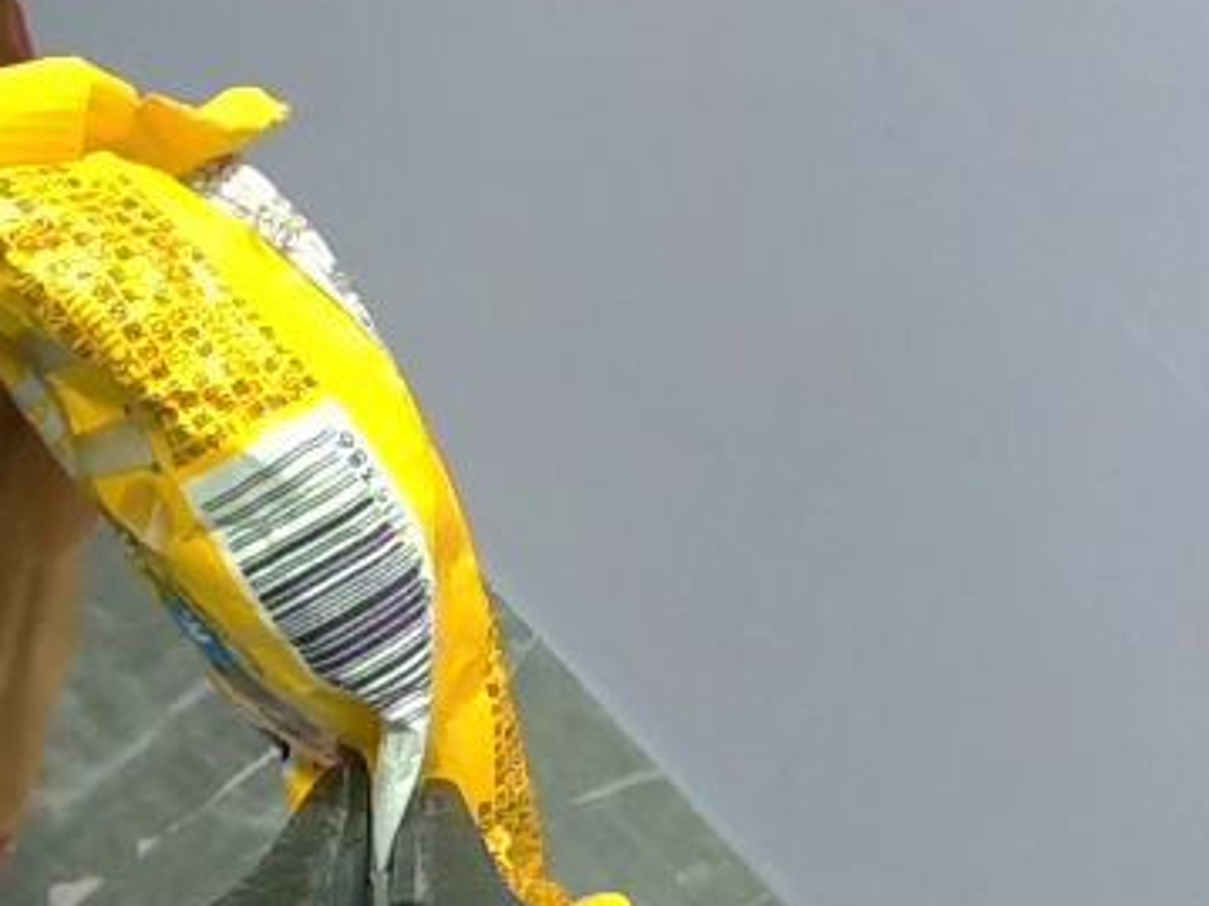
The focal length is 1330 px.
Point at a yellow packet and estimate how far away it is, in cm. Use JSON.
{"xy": [237, 486], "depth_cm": 12.4}
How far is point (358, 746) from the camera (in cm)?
13.6
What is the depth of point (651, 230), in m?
0.56
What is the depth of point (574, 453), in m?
0.62
